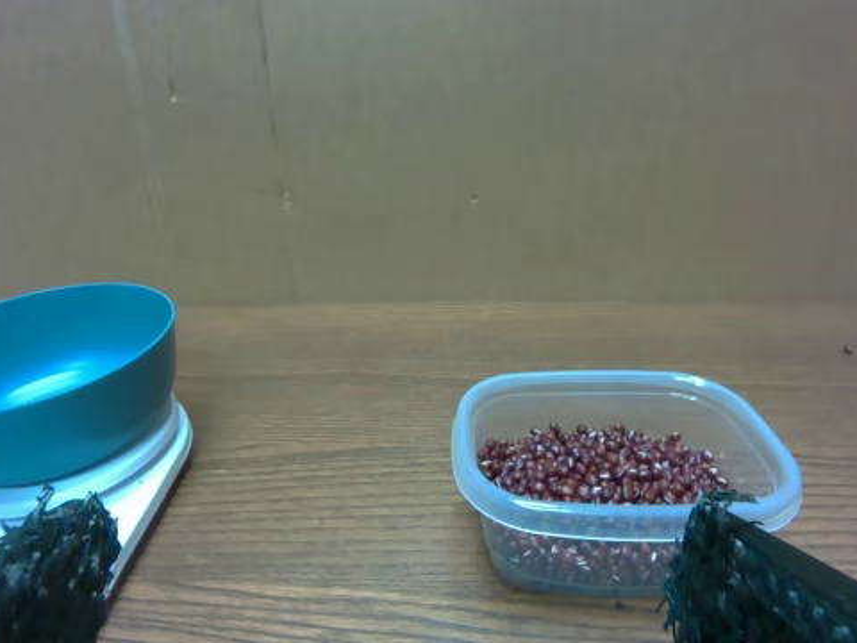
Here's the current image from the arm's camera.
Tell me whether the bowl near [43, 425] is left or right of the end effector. left
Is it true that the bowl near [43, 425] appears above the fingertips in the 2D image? yes
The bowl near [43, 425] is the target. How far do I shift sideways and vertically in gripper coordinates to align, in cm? 18.7 centimeters to the left and 10.3 centimeters down
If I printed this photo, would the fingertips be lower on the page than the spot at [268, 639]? no
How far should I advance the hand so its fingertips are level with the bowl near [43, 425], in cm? 17.5 centimeters
